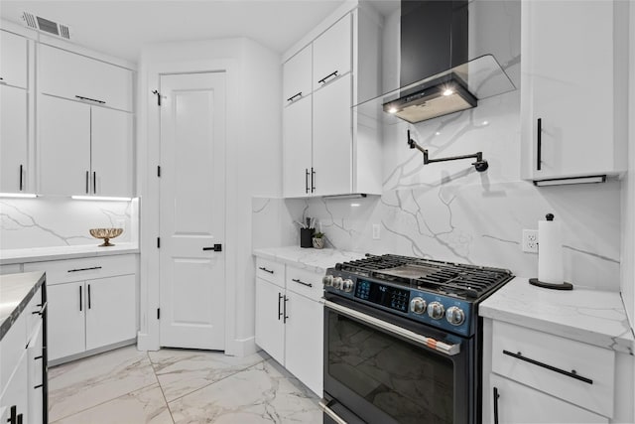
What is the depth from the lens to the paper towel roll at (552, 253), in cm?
135.1
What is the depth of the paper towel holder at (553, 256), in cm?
135.0
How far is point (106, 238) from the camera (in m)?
2.792
